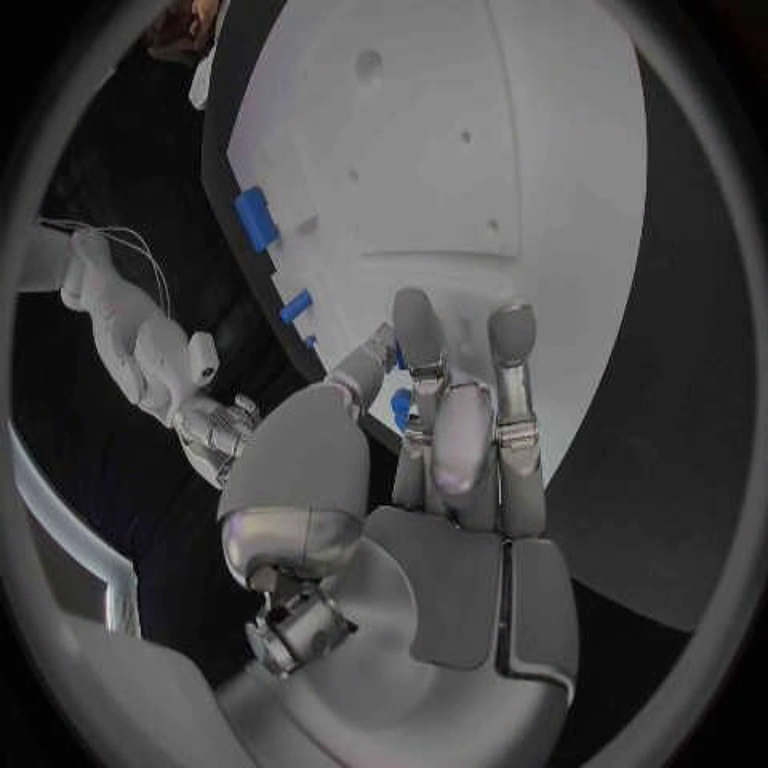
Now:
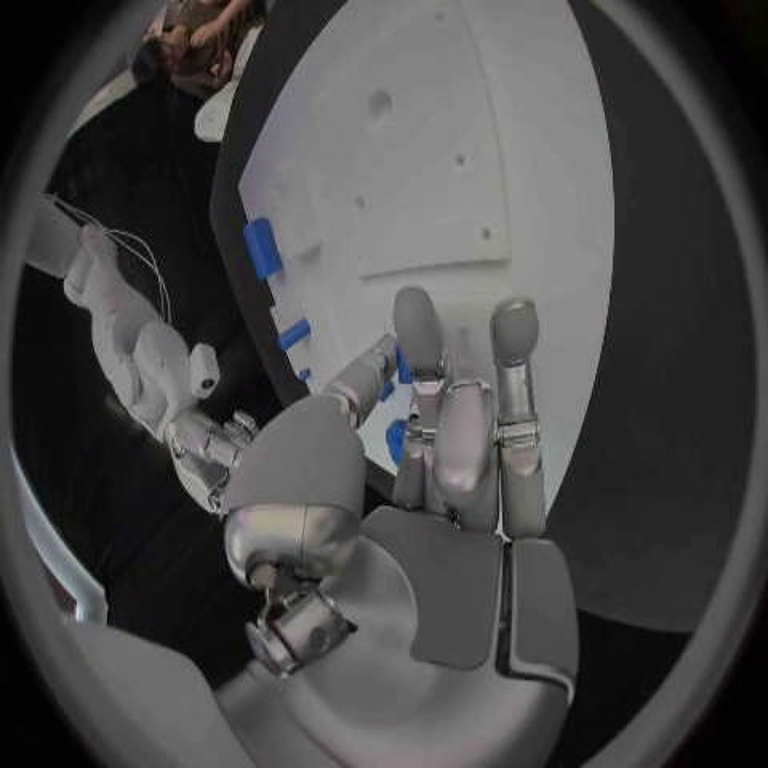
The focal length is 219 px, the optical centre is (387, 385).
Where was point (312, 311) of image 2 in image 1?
[314, 281]
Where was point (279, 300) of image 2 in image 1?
[280, 267]
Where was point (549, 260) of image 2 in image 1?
[563, 260]
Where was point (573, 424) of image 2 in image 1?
[572, 421]
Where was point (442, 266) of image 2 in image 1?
[445, 251]
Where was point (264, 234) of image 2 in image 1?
[258, 204]
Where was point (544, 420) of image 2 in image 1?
[543, 412]
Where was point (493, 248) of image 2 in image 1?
[501, 241]
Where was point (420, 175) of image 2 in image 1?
[421, 151]
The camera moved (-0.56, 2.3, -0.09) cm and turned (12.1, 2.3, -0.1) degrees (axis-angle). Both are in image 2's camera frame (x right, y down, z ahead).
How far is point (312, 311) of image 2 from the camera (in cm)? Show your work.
Same point in image 1: (314, 281)
Lens distortion: too large to triangulate
Depth by eye ≈ 21.7 cm
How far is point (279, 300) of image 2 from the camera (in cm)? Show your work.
Same point in image 1: (280, 267)
Lens distortion: too large to triangulate
Depth by eye ≈ 25.5 cm
